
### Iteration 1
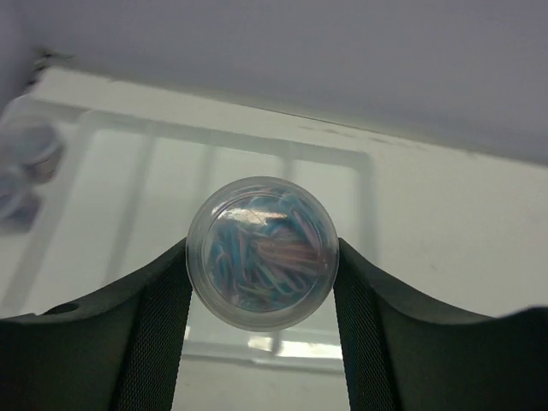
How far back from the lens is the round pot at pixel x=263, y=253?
around 121 mm

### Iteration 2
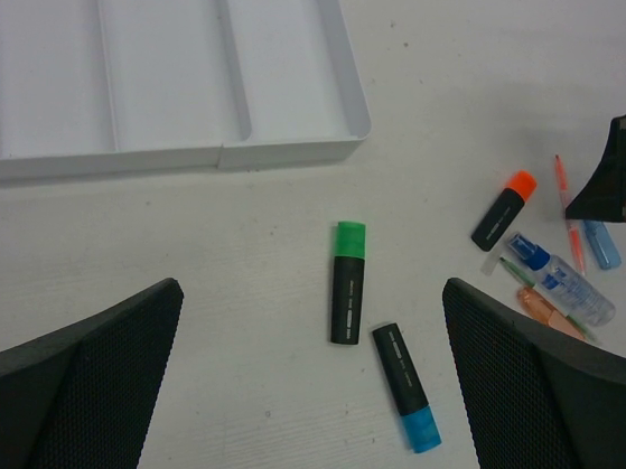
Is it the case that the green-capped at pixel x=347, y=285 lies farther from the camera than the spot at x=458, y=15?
no

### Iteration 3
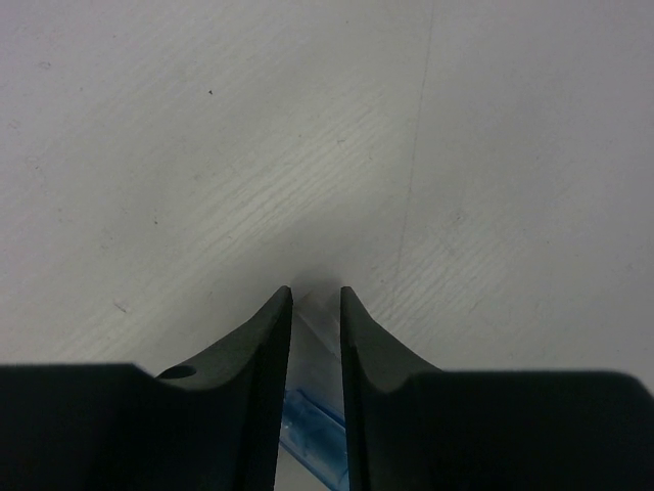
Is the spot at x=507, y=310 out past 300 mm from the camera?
no
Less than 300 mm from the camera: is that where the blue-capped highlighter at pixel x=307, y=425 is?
yes
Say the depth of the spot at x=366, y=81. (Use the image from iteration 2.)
around 448 mm

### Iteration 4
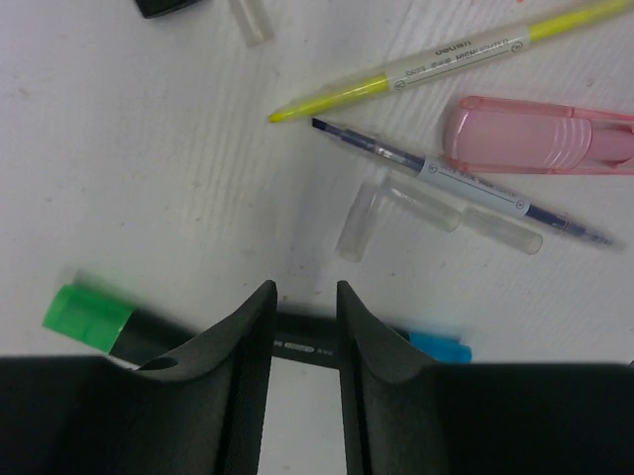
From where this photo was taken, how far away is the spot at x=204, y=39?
around 134 mm
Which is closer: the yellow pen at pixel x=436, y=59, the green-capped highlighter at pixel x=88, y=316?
the yellow pen
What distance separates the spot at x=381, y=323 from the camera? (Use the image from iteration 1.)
around 81 mm
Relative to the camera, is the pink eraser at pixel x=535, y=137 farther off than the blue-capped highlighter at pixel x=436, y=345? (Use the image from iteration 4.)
no

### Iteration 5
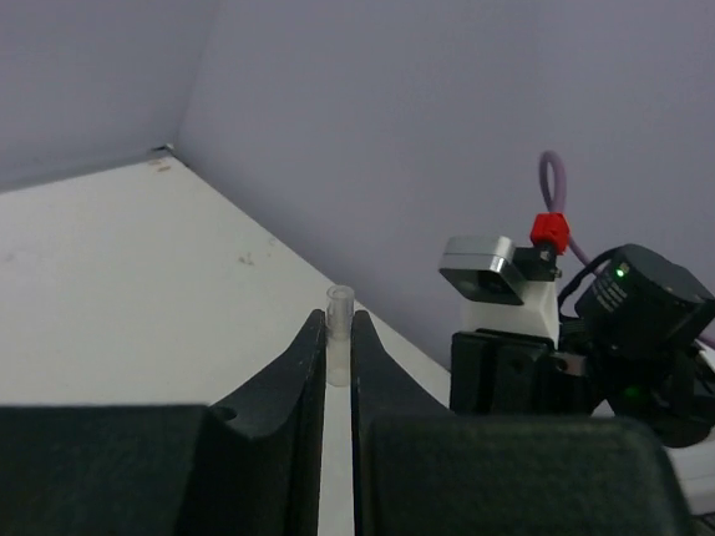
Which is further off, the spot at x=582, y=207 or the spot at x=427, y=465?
the spot at x=582, y=207
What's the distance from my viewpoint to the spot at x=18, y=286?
around 531 mm
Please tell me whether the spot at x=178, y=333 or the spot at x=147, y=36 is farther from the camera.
the spot at x=147, y=36
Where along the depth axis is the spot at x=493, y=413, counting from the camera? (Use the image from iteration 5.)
around 259 mm
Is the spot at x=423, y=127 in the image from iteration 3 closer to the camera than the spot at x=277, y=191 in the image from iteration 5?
yes
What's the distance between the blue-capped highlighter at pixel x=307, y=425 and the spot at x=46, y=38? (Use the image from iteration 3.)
around 166 mm
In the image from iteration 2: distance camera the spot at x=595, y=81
around 564 mm
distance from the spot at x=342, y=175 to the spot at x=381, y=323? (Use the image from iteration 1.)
around 401 mm
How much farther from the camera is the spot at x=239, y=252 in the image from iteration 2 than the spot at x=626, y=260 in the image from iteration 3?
202 mm
